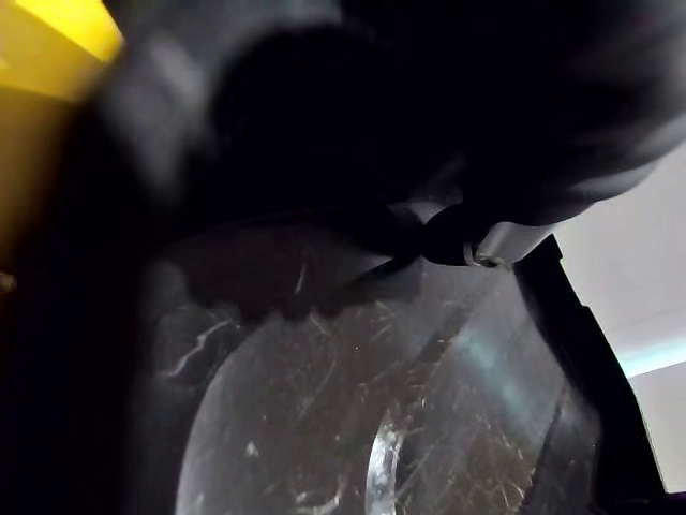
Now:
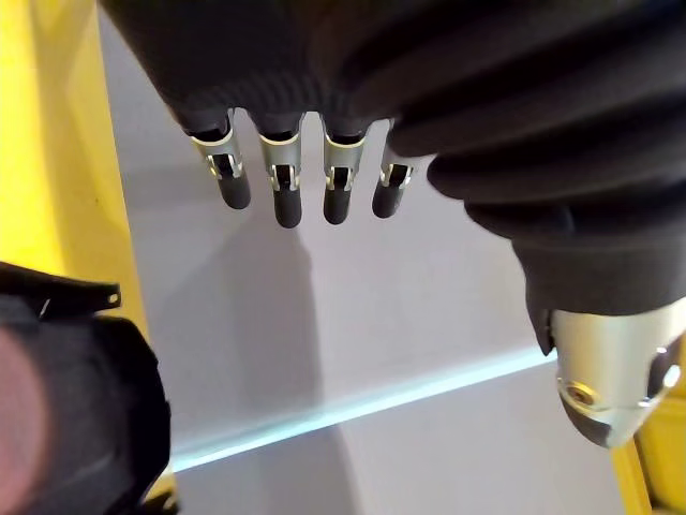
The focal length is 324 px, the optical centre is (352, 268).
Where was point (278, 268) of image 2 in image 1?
hidden
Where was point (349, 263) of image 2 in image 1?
hidden
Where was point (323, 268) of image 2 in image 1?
hidden
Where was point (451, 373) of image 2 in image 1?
out of view
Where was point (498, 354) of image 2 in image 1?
out of view
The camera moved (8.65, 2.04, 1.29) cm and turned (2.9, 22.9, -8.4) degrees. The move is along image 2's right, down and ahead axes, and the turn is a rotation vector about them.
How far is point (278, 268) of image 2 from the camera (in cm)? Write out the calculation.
In image 1: hidden, so can't triangulate
Depth ≈ 73.6 cm
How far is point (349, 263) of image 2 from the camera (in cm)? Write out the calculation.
In image 1: hidden, so can't triangulate
Depth ≈ 78.0 cm
